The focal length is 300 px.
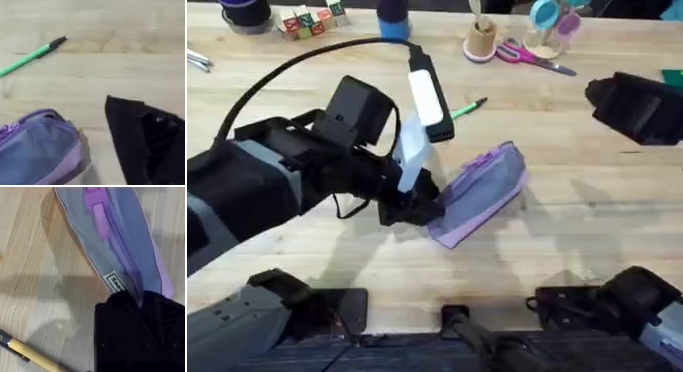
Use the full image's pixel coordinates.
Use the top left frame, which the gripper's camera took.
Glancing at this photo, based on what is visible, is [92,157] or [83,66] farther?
[83,66]

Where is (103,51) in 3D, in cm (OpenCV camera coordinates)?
(1.9, -7.0, 53.3)

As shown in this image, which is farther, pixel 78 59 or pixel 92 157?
pixel 78 59

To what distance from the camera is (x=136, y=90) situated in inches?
19.75

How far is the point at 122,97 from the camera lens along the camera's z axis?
50.0 cm

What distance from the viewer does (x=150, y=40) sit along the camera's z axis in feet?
1.738

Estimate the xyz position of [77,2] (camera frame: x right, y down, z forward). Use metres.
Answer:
(-0.029, -0.173, 0.580)

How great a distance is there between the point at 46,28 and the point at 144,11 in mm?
175

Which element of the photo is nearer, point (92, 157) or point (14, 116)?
point (92, 157)

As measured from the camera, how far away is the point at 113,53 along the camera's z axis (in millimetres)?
530

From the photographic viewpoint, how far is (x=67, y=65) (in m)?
0.532

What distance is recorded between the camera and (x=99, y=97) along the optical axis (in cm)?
50.5

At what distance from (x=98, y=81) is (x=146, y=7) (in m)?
0.159

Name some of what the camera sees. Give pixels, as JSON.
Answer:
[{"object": "bag", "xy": [26, 155]}]

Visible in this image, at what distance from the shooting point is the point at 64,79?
0.523 m

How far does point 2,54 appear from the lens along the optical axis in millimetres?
559

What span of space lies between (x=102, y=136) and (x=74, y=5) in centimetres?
25.8

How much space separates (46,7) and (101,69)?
0.585 ft
